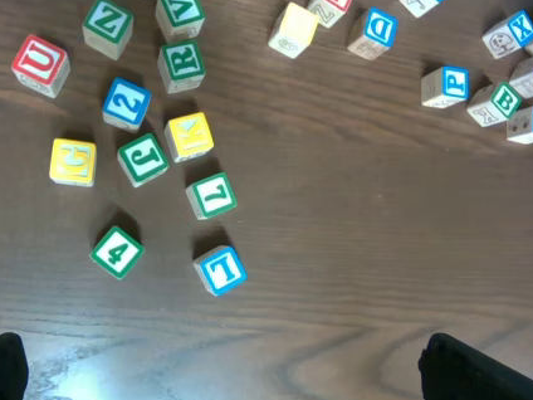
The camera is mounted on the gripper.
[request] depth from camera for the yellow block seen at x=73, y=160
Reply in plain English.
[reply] 302 millimeters, roughly.
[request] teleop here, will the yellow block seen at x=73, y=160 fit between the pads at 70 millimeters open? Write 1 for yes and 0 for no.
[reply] 1
